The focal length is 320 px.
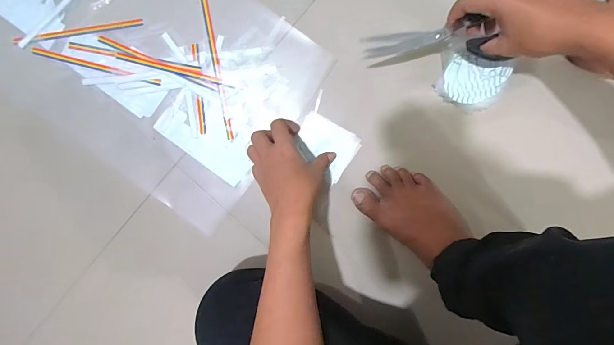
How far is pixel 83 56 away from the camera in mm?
528

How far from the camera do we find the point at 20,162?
1.641ft

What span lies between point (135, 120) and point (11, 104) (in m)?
0.219

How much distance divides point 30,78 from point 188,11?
0.372 m

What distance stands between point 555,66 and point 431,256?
14.63 inches

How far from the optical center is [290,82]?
511 millimetres

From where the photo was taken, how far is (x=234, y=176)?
533 mm

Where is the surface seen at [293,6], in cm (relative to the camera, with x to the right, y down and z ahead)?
(-2.1, -25.5, 49.6)

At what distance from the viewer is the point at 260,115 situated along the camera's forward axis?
51.5 centimetres

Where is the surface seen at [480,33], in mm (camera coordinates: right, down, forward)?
(238, -191, 444)

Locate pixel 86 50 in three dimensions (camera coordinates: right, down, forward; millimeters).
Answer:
(-359, -199, 528)

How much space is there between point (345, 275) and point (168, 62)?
17.62 inches

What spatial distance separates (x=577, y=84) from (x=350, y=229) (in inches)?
16.79

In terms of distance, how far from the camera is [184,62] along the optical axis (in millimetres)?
515

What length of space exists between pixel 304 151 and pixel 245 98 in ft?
0.421

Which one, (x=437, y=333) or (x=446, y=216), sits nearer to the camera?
(x=446, y=216)

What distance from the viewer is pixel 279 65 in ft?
1.670

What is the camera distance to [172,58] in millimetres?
516

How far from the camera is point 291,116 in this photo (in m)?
0.511
